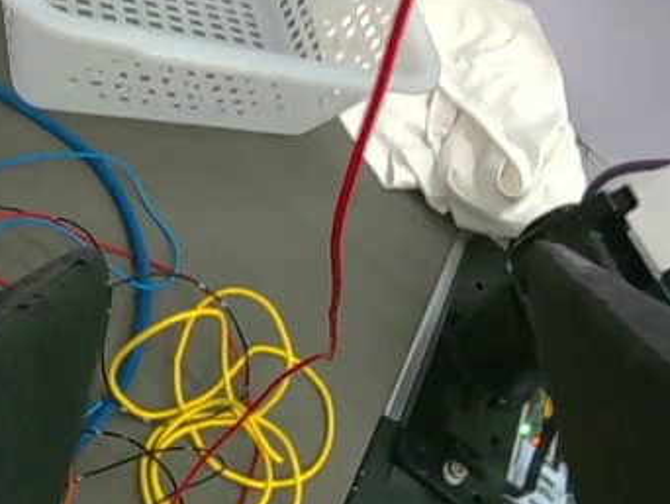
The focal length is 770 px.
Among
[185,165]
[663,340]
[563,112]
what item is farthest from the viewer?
[563,112]

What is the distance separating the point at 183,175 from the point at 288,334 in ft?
0.36

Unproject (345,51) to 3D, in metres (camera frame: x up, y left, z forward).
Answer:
(0.134, -0.007, 0.505)

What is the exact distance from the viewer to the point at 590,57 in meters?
0.67

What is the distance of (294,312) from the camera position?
17.44 inches

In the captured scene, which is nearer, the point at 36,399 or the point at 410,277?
the point at 36,399

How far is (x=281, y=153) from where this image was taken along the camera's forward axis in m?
0.50

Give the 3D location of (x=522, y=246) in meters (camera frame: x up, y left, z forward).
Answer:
(0.004, -0.099, 0.412)

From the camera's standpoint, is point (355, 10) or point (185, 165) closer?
point (185, 165)

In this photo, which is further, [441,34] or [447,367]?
[441,34]

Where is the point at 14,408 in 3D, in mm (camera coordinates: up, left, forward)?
(-21, 44, 106)

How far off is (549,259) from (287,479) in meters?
0.28

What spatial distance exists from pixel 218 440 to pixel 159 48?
0.613ft

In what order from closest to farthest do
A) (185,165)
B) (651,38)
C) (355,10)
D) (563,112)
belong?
(185,165) < (355,10) < (563,112) < (651,38)

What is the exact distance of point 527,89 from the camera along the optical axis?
583mm

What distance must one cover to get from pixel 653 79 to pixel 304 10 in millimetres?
333

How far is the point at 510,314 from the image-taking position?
443 mm

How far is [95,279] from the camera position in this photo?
14.2 cm

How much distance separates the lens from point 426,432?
44.3 centimetres

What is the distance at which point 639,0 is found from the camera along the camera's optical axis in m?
0.63

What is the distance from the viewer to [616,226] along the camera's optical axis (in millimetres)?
383

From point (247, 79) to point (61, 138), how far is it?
0.352 ft

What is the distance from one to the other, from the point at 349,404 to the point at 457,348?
3.20 inches
